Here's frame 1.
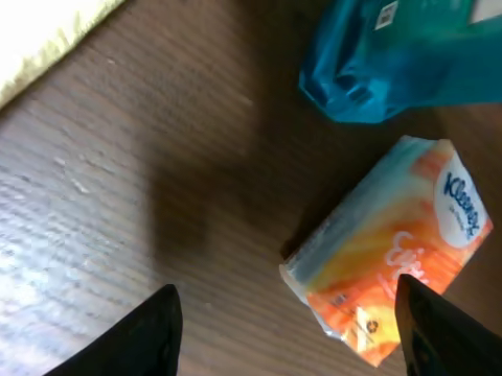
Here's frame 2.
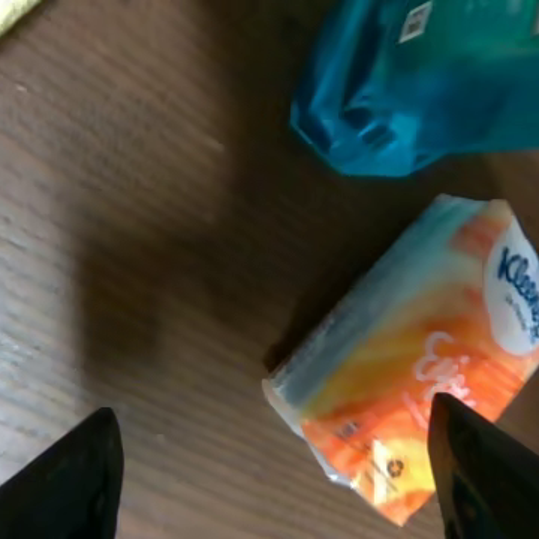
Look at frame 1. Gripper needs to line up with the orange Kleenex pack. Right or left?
Right.
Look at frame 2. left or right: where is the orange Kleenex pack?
Right.
